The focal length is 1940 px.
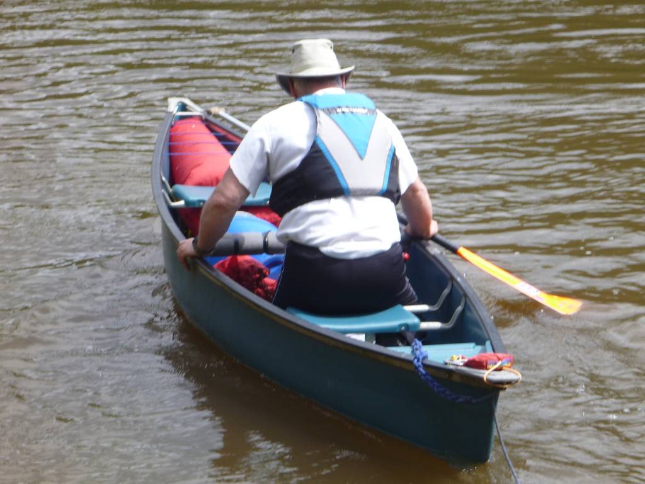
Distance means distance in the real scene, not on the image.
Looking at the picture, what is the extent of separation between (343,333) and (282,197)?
0.63 metres

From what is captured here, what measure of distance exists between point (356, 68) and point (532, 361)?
10.6 m

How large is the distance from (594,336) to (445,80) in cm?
919

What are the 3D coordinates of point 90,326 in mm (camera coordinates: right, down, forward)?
(-1312, 475, 10984)

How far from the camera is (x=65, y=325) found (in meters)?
11.0

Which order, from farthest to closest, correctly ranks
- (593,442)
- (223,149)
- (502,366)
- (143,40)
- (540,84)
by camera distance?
(143,40)
(540,84)
(223,149)
(593,442)
(502,366)

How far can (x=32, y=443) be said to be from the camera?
868cm

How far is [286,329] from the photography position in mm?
8383

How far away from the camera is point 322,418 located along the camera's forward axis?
8.79 metres

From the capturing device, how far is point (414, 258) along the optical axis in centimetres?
976

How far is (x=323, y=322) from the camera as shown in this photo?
26.8ft

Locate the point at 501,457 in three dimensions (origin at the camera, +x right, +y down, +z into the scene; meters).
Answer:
(0.74, 0.89, 8.05)

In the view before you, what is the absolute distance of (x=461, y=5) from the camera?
79.3 feet

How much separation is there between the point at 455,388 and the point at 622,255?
480 cm

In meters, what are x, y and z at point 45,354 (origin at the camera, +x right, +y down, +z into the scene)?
(-1.47, 0.60, 10.33)

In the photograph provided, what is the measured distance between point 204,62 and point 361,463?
42.6 feet

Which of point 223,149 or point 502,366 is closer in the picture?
point 502,366

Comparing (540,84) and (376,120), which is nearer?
(376,120)

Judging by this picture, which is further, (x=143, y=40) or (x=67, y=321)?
(x=143, y=40)

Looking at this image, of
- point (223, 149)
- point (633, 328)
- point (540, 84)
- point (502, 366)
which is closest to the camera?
point (502, 366)

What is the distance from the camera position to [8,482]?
8062mm

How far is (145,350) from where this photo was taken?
1045 cm

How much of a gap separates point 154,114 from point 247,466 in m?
10.1
